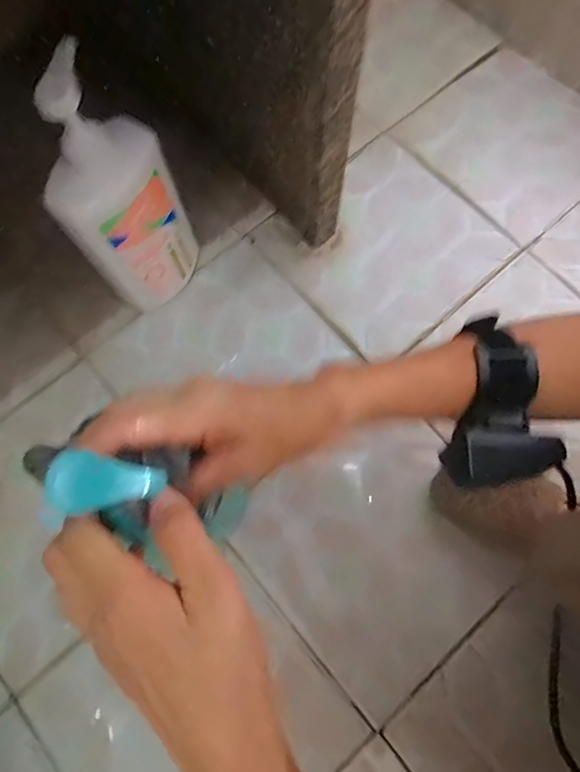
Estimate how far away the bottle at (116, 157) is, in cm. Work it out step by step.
Edges: (34, 88), (192, 276)
Physical size ≈ 24.0 cm
Size in pixels = sqrt((192 - 34)^2 + (276 - 88)^2) = 246 px
Focal length ≈ 430 px
Depth = focal length * physical size / size in pixels = 430 * 24.0 / 246 = 42.0 cm
